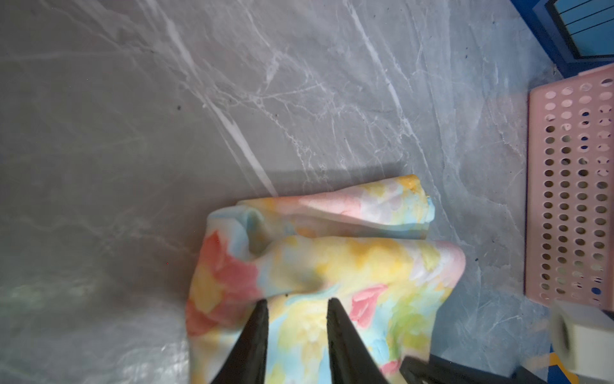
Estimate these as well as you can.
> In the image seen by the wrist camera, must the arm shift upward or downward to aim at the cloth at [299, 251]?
Up.
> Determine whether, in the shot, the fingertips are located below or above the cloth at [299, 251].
Below.
